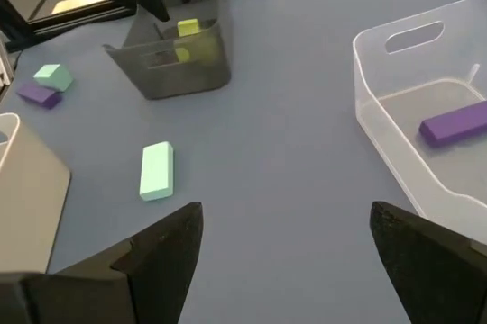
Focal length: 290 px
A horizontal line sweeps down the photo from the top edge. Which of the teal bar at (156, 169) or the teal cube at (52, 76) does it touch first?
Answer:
the teal cube
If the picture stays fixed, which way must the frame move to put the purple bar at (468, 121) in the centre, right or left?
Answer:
right
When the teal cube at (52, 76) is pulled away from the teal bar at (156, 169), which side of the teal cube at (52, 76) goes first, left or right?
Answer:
left
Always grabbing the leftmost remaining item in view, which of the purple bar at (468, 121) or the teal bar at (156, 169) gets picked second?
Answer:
the purple bar
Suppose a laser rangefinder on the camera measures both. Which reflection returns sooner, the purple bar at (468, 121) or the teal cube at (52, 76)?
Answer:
the purple bar
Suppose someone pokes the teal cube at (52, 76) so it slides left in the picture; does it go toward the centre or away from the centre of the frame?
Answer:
away from the centre
